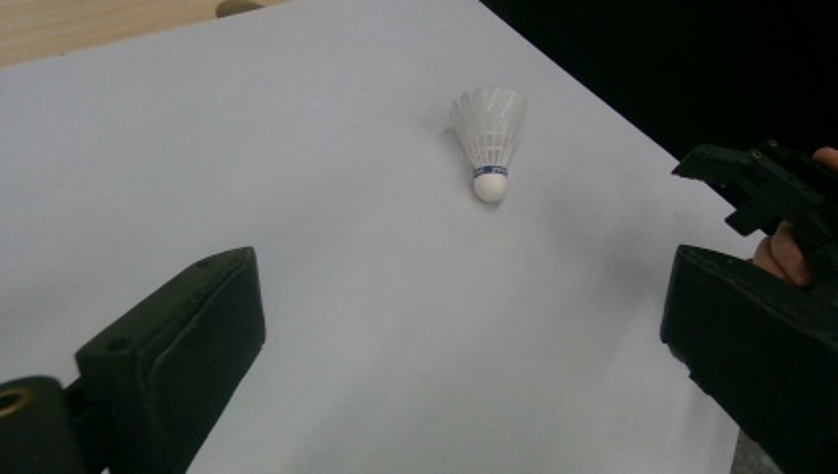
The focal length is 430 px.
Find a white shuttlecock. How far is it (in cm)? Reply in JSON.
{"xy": [487, 111], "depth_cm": 32.1}
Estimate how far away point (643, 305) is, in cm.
33.5
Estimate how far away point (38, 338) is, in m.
0.197
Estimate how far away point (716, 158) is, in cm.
26.5
